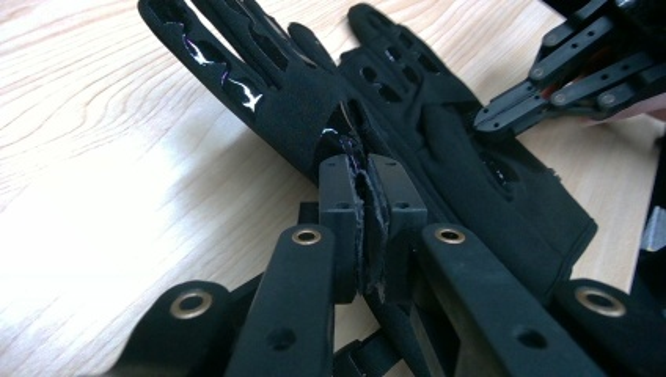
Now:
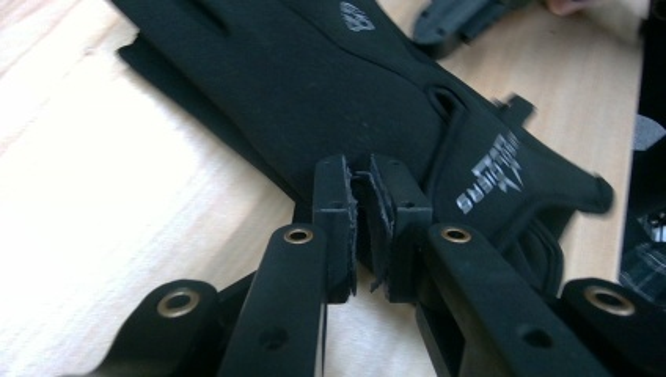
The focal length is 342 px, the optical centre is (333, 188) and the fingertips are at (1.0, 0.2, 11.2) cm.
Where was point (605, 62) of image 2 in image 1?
[625, 161]
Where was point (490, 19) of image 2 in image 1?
[533, 123]
